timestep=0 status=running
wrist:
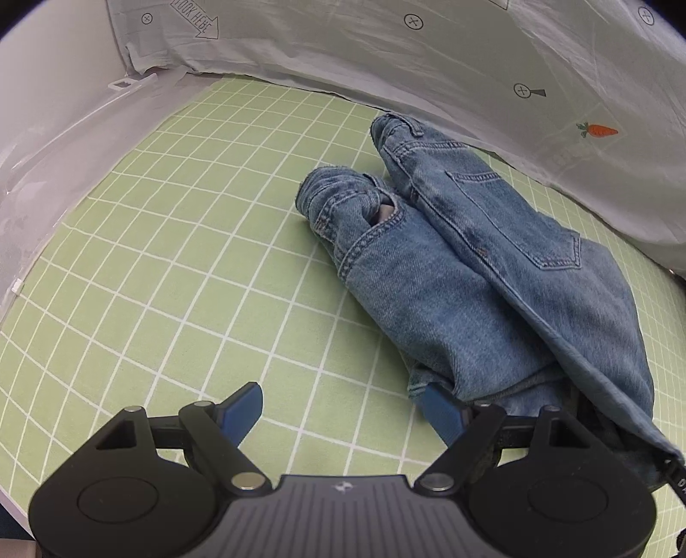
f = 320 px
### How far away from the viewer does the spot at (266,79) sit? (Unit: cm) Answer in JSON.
{"value_cm": 43.7}

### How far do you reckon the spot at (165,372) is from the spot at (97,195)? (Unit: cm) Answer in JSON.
{"value_cm": 23.6}

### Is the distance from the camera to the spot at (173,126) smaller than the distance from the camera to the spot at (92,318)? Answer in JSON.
{"value": false}

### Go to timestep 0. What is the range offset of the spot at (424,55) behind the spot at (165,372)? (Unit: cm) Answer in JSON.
{"value_cm": 14.4}

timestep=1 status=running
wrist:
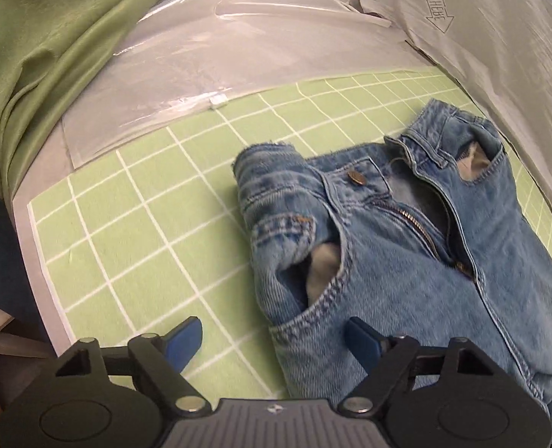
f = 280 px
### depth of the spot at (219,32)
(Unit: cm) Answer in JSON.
{"value_cm": 30.9}

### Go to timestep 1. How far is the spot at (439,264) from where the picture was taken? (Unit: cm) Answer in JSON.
{"value_cm": 19.0}

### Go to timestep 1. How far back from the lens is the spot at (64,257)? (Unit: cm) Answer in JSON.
{"value_cm": 15.3}

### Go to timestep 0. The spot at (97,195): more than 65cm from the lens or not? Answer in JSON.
{"value": false}

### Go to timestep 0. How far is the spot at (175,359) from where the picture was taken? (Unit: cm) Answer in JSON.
{"value_cm": 22.5}

